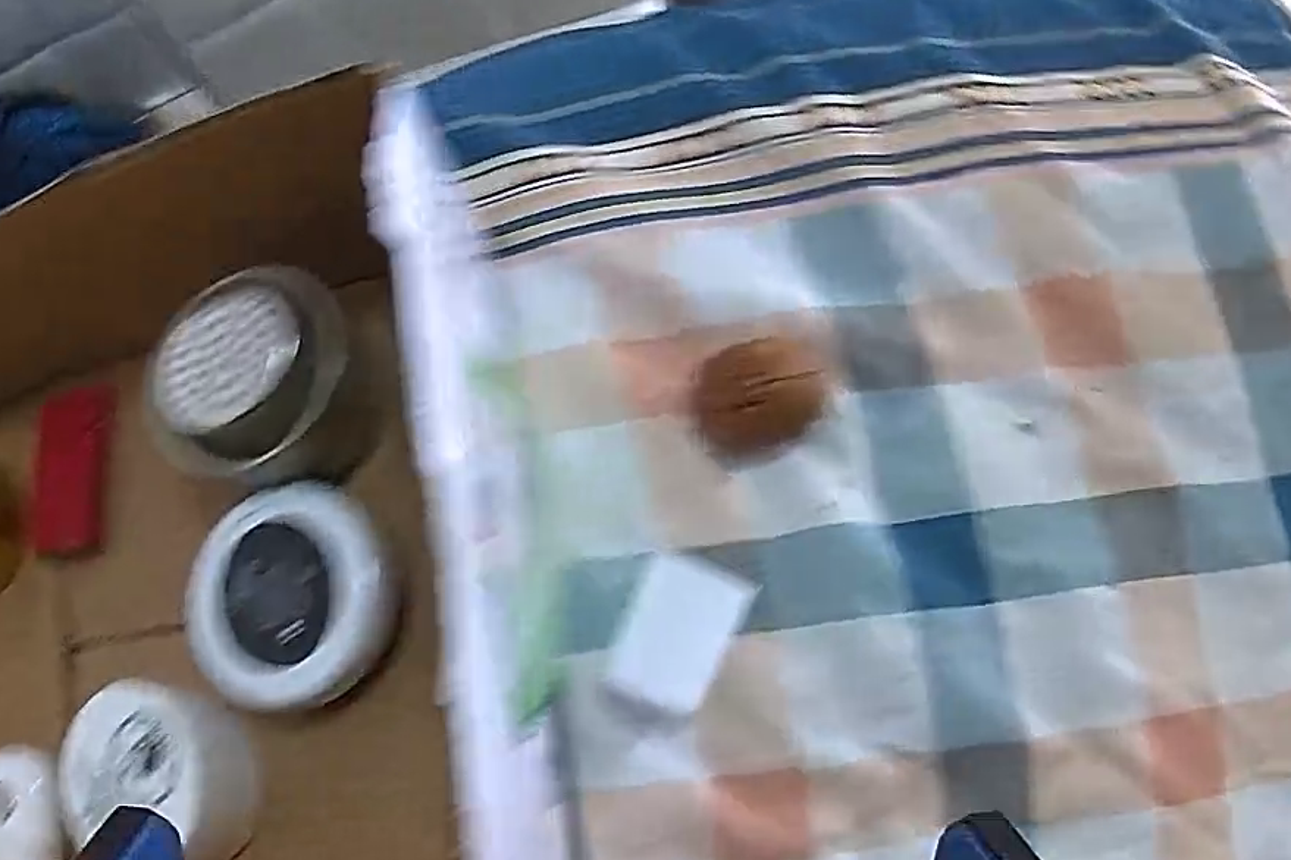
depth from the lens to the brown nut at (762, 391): 26cm
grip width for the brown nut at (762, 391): 4cm
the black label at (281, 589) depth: 28cm
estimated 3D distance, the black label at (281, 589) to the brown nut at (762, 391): 16cm
